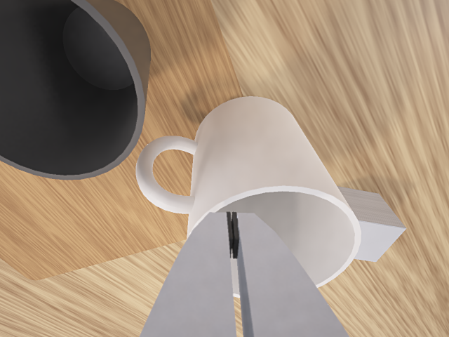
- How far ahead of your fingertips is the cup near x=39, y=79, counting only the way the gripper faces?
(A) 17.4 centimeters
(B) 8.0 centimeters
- (B) 8.0 centimeters
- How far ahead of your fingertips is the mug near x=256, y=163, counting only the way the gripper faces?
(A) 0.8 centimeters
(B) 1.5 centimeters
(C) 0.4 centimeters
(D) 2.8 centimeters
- (D) 2.8 centimeters
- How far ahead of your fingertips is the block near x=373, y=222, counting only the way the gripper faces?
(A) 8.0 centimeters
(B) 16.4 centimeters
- (A) 8.0 centimeters
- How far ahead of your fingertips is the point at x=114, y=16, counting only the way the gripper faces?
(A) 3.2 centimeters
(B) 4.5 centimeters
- (B) 4.5 centimeters
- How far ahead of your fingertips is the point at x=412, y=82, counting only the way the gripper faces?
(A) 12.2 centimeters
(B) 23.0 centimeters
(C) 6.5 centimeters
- (A) 12.2 centimeters
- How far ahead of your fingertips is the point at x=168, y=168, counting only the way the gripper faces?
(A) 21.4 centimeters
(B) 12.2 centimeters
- (B) 12.2 centimeters
